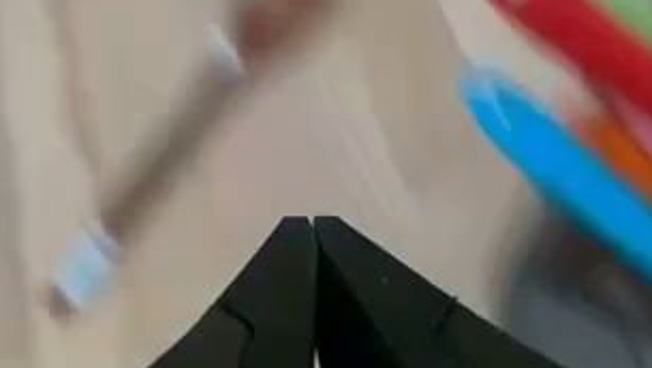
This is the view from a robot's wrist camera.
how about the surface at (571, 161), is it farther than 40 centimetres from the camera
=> no
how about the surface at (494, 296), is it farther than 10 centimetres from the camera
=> yes
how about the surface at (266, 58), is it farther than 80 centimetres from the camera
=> no
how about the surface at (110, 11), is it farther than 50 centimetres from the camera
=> no
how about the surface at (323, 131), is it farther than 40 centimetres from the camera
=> no
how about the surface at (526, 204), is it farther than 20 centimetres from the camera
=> yes
